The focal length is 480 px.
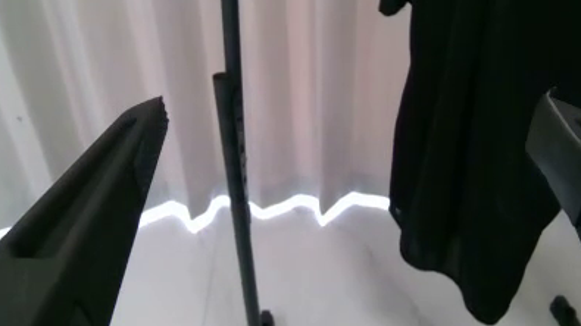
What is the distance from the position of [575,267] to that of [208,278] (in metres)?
0.969

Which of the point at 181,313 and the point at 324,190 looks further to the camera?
the point at 324,190

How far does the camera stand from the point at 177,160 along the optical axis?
4.897ft

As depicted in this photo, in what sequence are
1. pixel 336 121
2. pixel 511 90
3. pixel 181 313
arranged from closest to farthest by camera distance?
pixel 511 90, pixel 181 313, pixel 336 121

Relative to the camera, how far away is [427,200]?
75.4cm

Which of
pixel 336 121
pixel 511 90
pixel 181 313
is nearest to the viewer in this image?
pixel 511 90

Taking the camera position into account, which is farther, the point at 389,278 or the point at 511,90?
the point at 389,278

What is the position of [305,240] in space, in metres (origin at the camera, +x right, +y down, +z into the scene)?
(0.042, 0.215, 1.356)

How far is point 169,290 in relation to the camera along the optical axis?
4.036ft

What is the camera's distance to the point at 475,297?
2.558 feet

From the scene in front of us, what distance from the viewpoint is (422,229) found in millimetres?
787

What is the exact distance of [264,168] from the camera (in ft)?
5.087

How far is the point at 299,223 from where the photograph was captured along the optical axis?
1399 mm

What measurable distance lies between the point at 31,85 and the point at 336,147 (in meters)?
0.893

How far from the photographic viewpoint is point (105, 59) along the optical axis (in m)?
1.318

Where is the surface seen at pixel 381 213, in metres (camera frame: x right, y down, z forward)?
(0.270, 0.149, 1.417)

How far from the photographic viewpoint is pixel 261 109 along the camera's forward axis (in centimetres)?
143.3

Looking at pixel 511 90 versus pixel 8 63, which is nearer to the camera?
pixel 511 90

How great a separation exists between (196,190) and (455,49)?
103.9cm

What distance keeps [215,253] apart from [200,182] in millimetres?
268

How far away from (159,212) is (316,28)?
70.5cm

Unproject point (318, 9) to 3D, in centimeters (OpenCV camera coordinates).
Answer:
(7.5, -41.1, 124.8)

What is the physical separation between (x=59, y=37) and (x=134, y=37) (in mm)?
192
